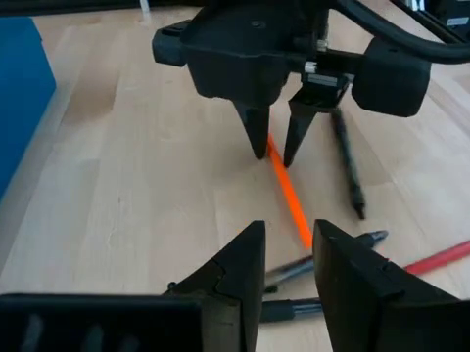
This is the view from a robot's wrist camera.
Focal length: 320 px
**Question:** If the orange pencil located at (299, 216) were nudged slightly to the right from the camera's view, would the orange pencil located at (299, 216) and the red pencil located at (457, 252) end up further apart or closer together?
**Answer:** closer together

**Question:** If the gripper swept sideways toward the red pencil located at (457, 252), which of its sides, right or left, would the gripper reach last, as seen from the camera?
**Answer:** right

